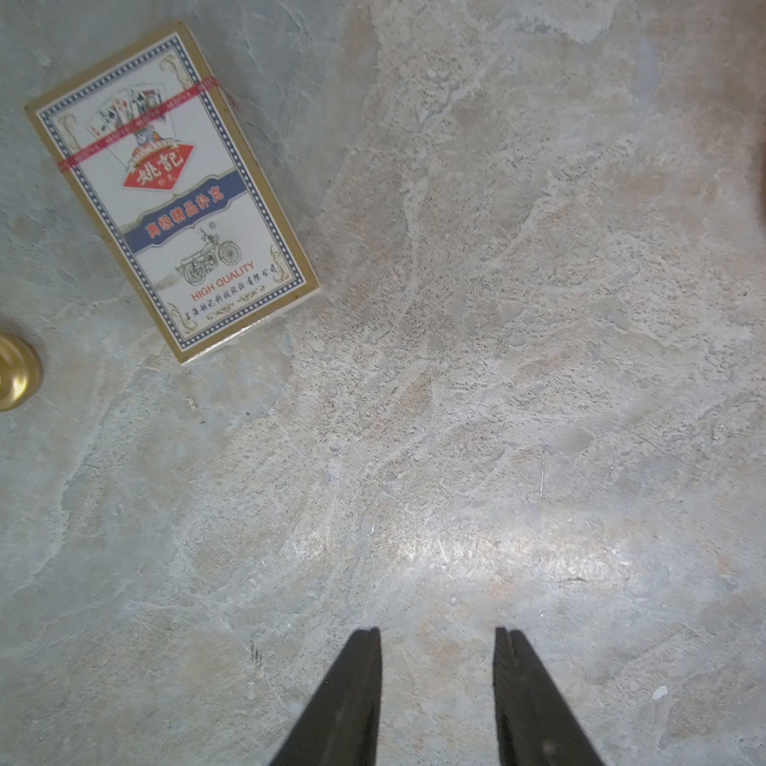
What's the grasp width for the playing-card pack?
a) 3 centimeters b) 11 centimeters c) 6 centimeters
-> c)
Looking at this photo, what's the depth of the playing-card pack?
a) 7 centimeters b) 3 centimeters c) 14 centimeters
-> c)
